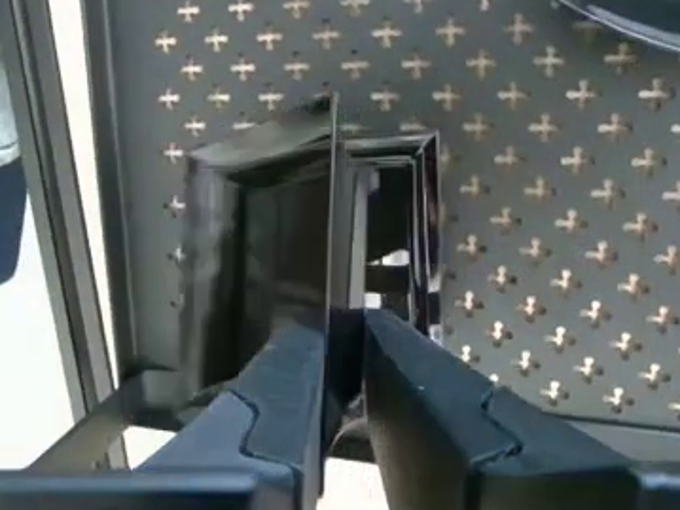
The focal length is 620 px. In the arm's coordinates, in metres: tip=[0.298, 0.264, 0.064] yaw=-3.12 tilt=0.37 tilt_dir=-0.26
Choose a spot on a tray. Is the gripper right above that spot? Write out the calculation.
Tray: pixel (603, 279)
Where the gripper would land: (421, 249)
Error right in the image ≈ 0.046 m
Error up in the image ≈ -0.004 m
Image right, in the arm's axes = (cos(yaw), sin(yaw)) = (cos(-3.12), sin(-3.12)) = (-1.000, -0.022)
Image up, in the arm's axes = (-sin(yaw), cos(yaw)) = (0.022, -1.000)
Move = error right · image right + error up · image up = 0.046 · (-1.000, -0.022) + (-0.004) · (0.022, -1.000) = (-0.046, 0.003) m
Goal = tip + move = (0.298, 0.264) + (-0.046, 0.003) = (0.252, 0.267) m
Length of the move = √((-0.046)² + 0.003²) = 0.046 m
Lined up (within 0.02 m)? 0.046 ≥ 0.02, so no
